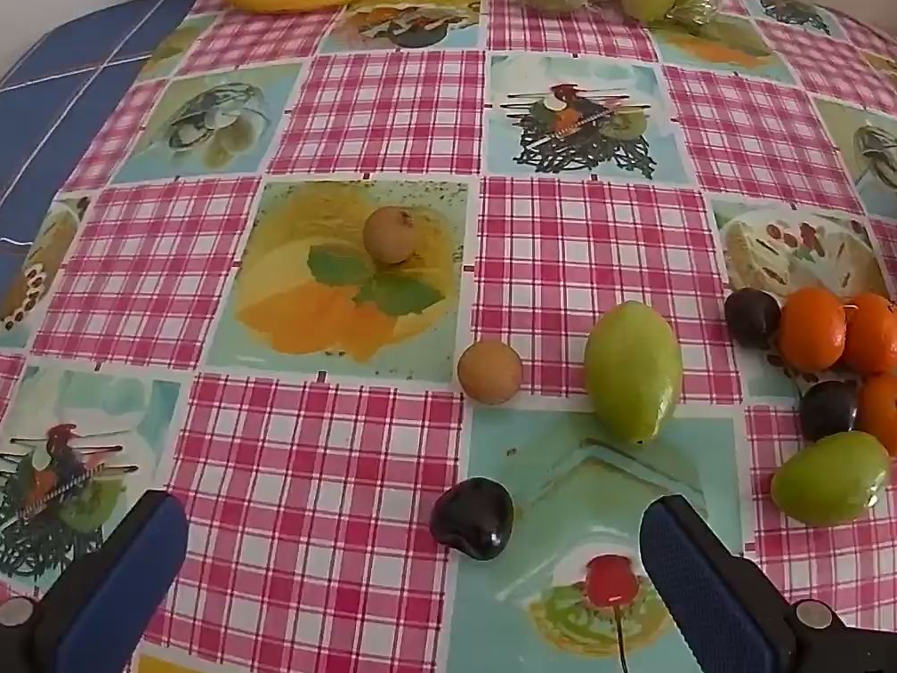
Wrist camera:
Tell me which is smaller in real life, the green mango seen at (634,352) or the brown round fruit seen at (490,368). brown round fruit
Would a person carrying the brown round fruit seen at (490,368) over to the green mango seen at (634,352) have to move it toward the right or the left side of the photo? right
